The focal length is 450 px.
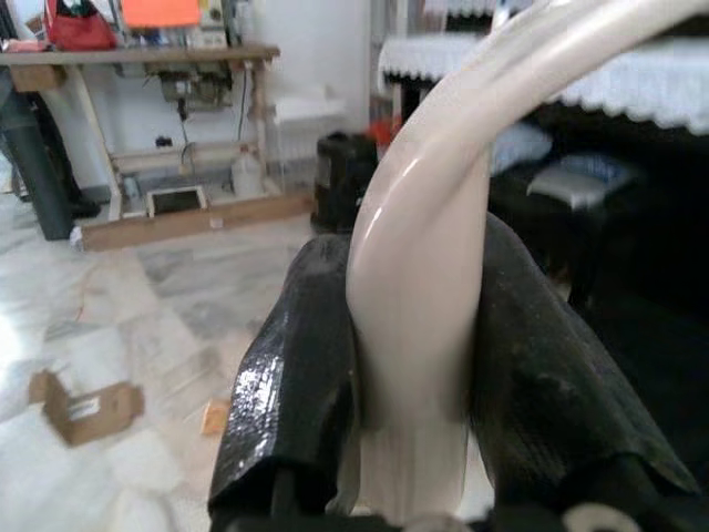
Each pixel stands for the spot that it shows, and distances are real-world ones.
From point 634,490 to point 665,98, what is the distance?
0.934 m

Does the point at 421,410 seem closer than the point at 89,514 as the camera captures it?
Yes

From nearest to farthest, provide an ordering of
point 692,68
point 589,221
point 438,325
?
point 438,325
point 692,68
point 589,221

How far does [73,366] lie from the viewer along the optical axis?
46.50 inches

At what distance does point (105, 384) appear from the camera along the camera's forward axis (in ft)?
3.687

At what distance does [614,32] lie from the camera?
0.228 ft

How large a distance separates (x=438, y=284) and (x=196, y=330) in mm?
1353

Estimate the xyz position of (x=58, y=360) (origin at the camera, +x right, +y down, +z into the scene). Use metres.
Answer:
(-0.803, 0.278, 1.203)

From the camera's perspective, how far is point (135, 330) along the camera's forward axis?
1313mm

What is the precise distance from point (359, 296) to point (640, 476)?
53 millimetres

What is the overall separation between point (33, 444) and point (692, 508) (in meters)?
1.228

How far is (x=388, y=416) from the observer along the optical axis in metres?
0.072

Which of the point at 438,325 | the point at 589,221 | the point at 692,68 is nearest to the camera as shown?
the point at 438,325

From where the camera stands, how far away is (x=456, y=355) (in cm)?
6.6

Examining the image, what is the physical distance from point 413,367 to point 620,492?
0.129ft

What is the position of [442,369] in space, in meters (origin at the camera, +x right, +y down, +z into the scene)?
(0.013, 0.017, 0.067)

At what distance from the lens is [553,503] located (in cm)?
7.6

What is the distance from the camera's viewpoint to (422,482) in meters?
0.081

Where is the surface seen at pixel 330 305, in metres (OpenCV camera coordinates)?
(-0.004, 0.007, 0.066)

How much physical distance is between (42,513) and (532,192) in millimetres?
1213

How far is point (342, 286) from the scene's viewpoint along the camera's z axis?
69 mm

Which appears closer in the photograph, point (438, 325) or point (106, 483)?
point (438, 325)
